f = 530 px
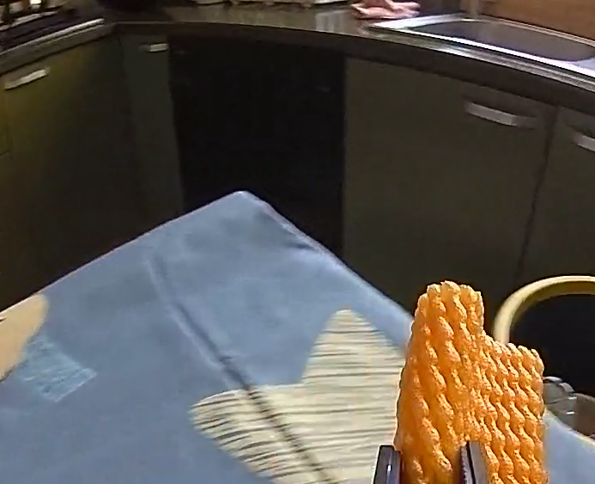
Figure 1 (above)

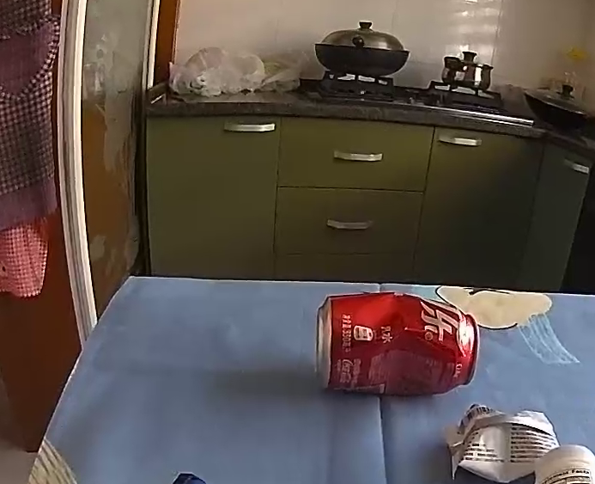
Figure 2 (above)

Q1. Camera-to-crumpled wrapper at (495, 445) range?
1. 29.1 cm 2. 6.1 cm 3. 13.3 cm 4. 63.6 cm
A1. 1. 29.1 cm

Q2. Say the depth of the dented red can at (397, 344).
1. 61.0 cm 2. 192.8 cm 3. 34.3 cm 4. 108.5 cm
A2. 3. 34.3 cm

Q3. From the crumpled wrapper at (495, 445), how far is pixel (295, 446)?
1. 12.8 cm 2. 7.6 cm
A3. 1. 12.8 cm

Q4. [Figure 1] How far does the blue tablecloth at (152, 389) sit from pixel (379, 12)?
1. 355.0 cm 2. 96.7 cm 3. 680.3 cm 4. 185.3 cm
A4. 2. 96.7 cm

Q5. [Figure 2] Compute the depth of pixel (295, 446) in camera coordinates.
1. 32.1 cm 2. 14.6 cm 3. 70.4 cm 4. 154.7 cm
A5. 1. 32.1 cm

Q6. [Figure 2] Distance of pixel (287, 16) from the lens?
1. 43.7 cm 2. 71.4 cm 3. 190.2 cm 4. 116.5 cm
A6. 3. 190.2 cm

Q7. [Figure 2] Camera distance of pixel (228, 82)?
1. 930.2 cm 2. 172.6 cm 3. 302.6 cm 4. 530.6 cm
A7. 2. 172.6 cm

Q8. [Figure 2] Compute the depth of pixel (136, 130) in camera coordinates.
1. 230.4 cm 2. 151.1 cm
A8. 2. 151.1 cm

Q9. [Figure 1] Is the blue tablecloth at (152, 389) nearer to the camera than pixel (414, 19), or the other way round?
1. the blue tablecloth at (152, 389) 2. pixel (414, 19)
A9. 1. the blue tablecloth at (152, 389)

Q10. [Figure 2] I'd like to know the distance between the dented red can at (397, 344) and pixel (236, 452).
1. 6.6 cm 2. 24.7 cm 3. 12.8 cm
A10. 3. 12.8 cm

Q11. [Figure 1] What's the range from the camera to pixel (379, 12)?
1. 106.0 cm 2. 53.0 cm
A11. 1. 106.0 cm

